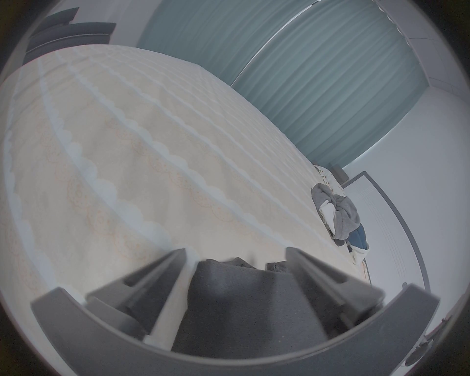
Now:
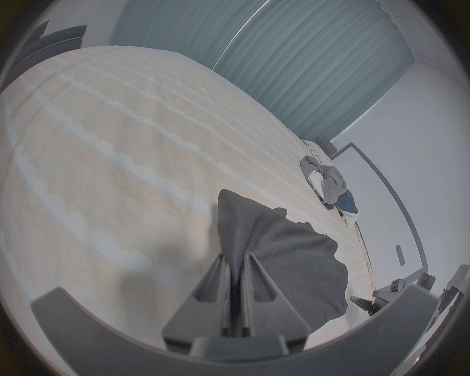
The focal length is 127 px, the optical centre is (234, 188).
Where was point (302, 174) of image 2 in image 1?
[313, 204]
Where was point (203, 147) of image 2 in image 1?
[195, 164]
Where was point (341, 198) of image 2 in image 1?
[352, 232]
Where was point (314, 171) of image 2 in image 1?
[326, 201]
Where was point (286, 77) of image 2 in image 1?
[302, 101]
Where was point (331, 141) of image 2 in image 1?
[343, 168]
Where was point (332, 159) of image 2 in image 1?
[343, 187]
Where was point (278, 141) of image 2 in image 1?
[290, 165]
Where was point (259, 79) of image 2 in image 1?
[276, 100]
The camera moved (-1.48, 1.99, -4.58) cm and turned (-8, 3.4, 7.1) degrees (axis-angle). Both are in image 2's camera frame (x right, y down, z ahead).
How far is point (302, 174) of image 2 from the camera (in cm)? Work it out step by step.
Match in image 1: (313, 204)
Lens distortion: too large to triangulate
Estimated depth ≈ 45.6 cm
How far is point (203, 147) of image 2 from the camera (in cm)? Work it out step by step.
Match in image 1: (195, 164)
Lens distortion: small
Without the rotation = (195, 164) rotated by (8, -3.4, -7.1) degrees = (181, 150)
Disparity in x = 181 - 203 = -22 px
Pixels from centre = 181 - 234 = -53 px
Depth = (focal length × move right - pixels from centre × move ahead) / disparity = (127 × (-1.48) - (-53) × (-4.58)) / (-22) = (-187.96 - 242.74) / (-22) = -430.7 / (-22) = 19.6 cm
